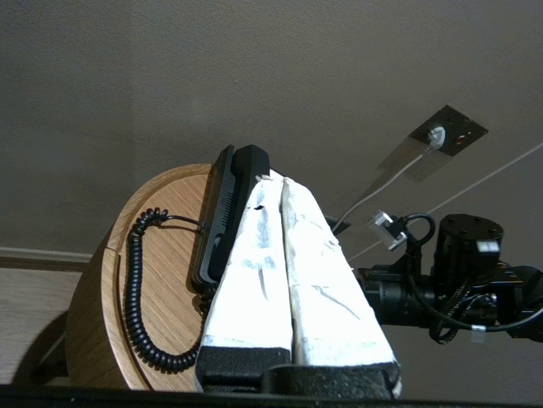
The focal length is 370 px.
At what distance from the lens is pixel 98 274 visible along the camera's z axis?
369 mm

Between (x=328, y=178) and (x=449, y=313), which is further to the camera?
(x=328, y=178)

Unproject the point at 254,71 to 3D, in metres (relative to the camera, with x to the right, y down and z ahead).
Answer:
(-0.024, -0.186, 0.525)

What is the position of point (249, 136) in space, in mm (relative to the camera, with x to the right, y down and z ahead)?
(-38, -116, 637)

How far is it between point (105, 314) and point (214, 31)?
1.144ft

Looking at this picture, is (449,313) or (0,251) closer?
(449,313)

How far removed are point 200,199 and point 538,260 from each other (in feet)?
2.788

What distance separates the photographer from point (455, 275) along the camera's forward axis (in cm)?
39.5

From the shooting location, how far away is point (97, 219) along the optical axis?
0.723 m

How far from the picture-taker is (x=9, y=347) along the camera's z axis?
2.352ft

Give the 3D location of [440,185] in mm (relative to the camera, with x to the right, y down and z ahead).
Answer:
(443, -48, 1002)

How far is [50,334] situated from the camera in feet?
2.526

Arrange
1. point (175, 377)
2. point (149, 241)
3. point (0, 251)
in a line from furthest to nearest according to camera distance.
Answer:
1. point (0, 251)
2. point (149, 241)
3. point (175, 377)

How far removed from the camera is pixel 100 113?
0.506 metres

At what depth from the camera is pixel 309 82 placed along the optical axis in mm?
572

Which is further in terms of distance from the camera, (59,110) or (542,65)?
(542,65)

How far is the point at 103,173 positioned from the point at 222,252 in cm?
31.7

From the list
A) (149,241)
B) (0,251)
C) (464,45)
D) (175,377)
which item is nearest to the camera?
(175,377)

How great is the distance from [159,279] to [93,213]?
0.378 meters

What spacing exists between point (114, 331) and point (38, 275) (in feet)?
1.976

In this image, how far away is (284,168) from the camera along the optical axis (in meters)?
0.745

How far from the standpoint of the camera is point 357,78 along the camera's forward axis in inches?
23.36

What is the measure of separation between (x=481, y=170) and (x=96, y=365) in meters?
0.977
